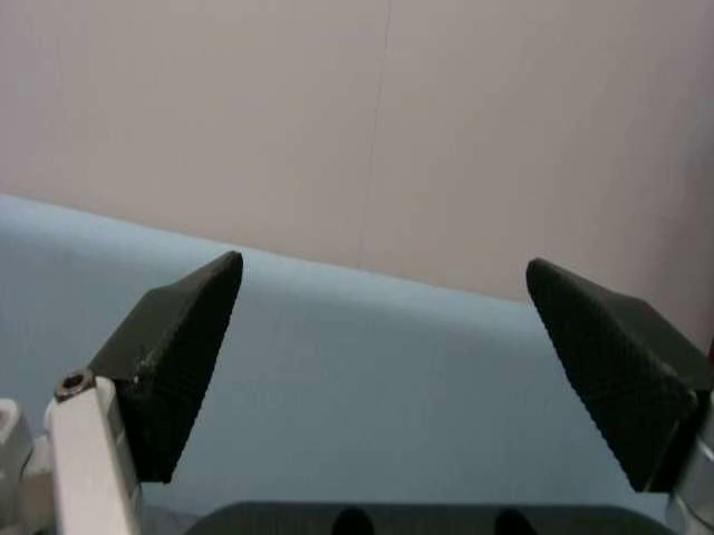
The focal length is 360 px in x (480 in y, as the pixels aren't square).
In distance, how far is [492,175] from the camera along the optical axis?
71.5 centimetres

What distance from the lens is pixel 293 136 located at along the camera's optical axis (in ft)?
2.27

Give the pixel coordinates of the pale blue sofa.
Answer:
(368, 390)

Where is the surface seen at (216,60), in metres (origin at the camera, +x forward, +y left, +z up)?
(0.665, 0.252, 0.291)

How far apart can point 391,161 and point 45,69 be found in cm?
64.9

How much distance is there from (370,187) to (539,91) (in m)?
0.35

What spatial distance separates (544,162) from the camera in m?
0.71

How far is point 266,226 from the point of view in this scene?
2.320 feet

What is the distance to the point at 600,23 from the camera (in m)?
0.68

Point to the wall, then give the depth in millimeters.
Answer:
(335, 112), 690 millimeters

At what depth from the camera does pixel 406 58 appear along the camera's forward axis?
0.68 meters

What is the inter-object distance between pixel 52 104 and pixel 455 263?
79.9 centimetres

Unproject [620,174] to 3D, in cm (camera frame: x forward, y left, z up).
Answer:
(71.6, -53.3, 14.4)

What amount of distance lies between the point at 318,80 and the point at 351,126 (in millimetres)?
88

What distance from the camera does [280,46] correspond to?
2.190 feet

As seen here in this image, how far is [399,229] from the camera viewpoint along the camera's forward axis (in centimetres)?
72.8
